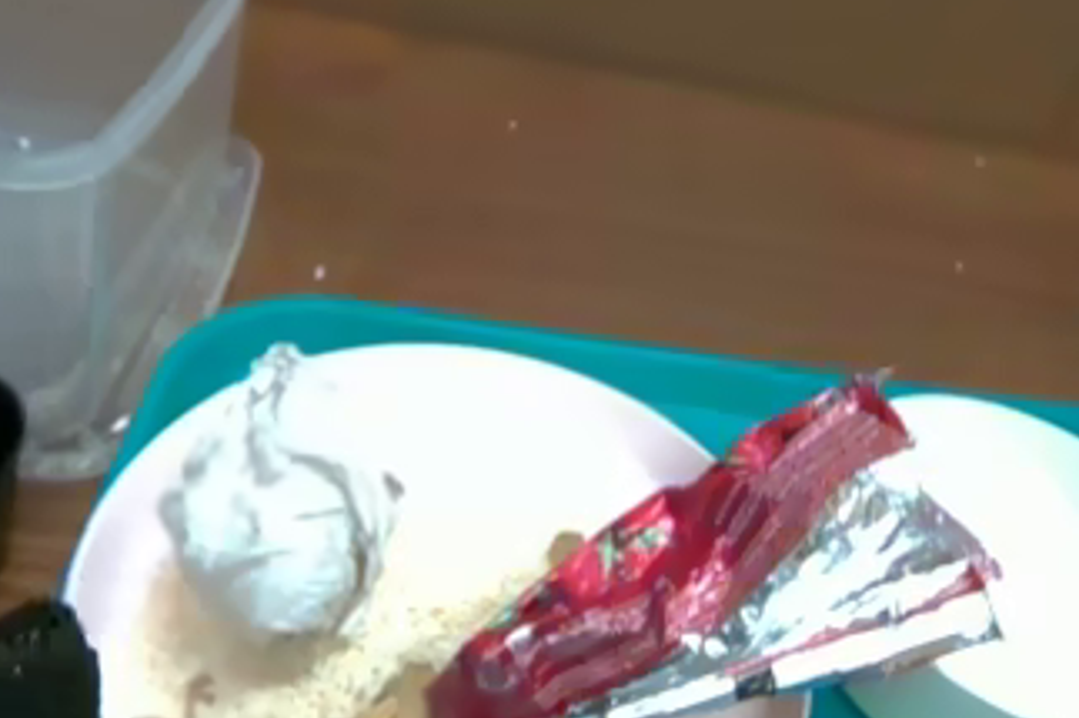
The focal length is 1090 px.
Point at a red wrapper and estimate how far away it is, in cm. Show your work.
Pixel: (653, 586)
Opposite edges: (621, 515), (699, 636)
Size in the image = √((699 − 621)² + (636 − 515)²) = 144 px
True size ≈ 3.3 cm
Depth = focal length × true size / size in the image = 1090 × 3.3 / 144 = 25.0 cm
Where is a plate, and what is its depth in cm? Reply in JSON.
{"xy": [496, 422], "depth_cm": 34.2}
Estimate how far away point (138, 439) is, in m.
0.298
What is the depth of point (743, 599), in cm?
23.4
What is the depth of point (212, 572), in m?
0.238
